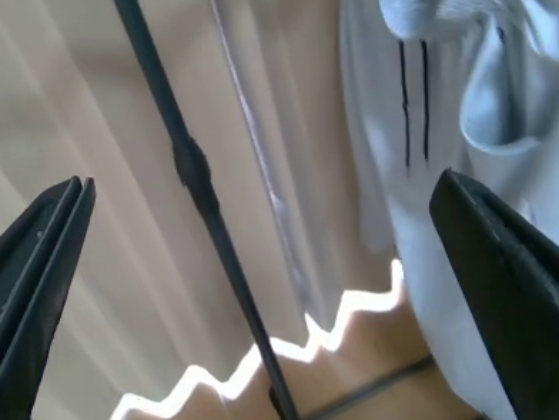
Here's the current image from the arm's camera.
Weighing the spot at x=16, y=79 against the spot at x=153, y=416 for camera distance, the nearer is the spot at x=16, y=79.
The spot at x=340, y=179 has a depth from the camera of 84 centimetres.
The camera depth at the spot at x=322, y=105 is 73 centimetres.
The depth of the spot at x=134, y=173 is 67 centimetres.
The camera depth at the spot at x=151, y=380 is 96 centimetres.
